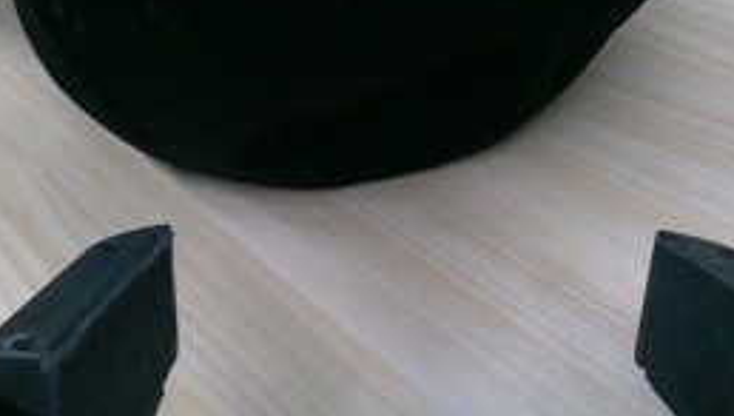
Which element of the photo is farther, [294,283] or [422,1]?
[294,283]

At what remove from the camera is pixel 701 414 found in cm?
8.5

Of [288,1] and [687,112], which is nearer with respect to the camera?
[288,1]

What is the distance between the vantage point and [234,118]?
14.4 cm

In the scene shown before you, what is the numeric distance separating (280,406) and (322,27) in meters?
0.082

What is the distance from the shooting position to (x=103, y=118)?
0.504ft

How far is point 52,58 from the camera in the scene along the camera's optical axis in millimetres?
143

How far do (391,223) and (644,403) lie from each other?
74 mm

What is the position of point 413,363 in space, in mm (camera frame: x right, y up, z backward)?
(11, -35, -141)

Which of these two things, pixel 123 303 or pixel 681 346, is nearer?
pixel 123 303

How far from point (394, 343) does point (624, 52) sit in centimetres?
13.2

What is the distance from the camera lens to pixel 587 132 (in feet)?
0.609

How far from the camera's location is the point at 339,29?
0.415 feet

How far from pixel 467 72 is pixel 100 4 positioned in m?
0.083

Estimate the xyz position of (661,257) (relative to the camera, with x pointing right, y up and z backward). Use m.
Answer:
(0.043, -0.007, -0.092)

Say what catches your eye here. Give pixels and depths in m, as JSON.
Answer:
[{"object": "cap", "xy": [342, 44], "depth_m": 0.129}]

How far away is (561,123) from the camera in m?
0.189

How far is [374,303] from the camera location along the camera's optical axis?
15.2 centimetres
